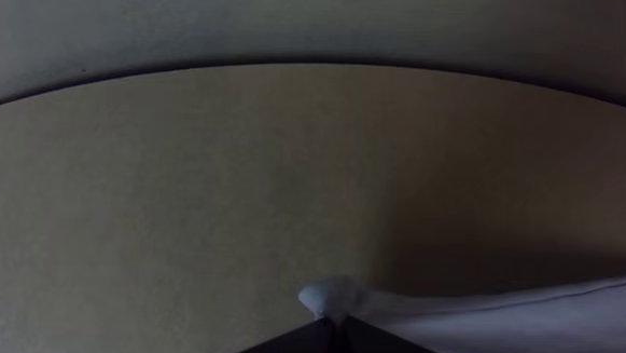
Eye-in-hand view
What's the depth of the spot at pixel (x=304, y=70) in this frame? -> Roughly 0.188 metres.
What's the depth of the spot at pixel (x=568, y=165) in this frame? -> Roughly 0.163 metres.
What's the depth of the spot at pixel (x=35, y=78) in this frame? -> Roughly 0.211 metres.
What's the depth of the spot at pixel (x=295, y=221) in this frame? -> Roughly 0.161 metres.
